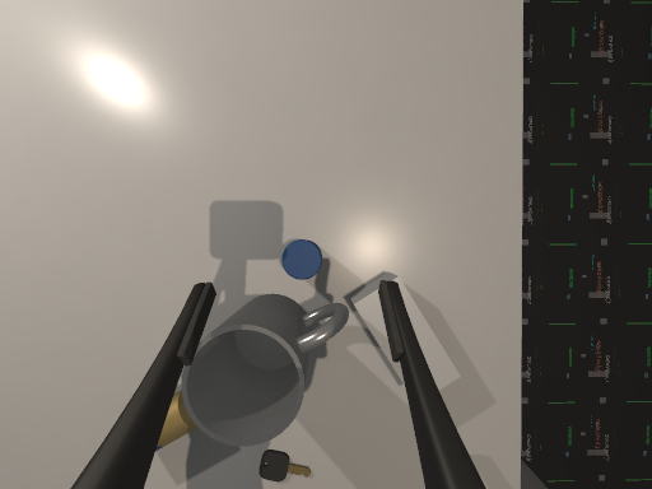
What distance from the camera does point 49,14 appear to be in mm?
234

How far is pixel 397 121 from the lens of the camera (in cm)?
23.9

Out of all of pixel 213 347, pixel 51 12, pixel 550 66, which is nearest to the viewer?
pixel 213 347

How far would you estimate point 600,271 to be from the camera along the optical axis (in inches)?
45.27

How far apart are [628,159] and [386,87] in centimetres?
155.3

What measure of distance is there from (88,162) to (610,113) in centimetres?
175.6

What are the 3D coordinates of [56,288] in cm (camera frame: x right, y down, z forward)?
(-23.9, 3.9, 23.7)

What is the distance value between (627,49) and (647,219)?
73.3cm

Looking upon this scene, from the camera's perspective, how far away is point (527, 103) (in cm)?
113.6

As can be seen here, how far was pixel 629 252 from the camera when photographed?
1.150m

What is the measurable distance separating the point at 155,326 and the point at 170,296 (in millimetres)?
30

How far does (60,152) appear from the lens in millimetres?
235

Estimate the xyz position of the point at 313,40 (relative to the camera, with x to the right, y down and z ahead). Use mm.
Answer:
(-11, -181, 237)

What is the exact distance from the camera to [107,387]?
0.239m

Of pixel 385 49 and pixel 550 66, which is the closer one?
pixel 385 49

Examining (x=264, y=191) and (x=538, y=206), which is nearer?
(x=264, y=191)

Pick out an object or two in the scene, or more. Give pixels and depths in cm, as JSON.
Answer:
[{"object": "key", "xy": [279, 466], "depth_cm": 23.8}, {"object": "block", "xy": [423, 331], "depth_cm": 21.0}, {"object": "mug", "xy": [256, 368], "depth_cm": 23.3}, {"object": "cylinder", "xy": [302, 259], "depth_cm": 20.7}]

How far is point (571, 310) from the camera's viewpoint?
1150 millimetres
